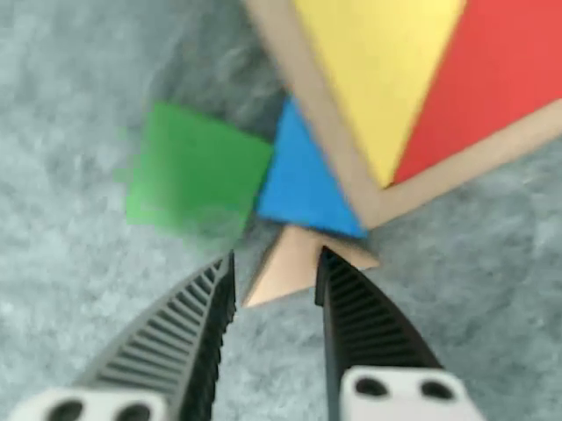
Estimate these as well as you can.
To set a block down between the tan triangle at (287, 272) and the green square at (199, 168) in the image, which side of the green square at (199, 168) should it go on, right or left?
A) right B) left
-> A
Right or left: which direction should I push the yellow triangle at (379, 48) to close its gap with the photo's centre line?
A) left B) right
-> A
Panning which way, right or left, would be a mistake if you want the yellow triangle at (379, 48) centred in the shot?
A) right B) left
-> B
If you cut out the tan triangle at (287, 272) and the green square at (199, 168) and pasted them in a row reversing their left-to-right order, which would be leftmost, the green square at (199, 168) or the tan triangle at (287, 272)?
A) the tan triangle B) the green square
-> A
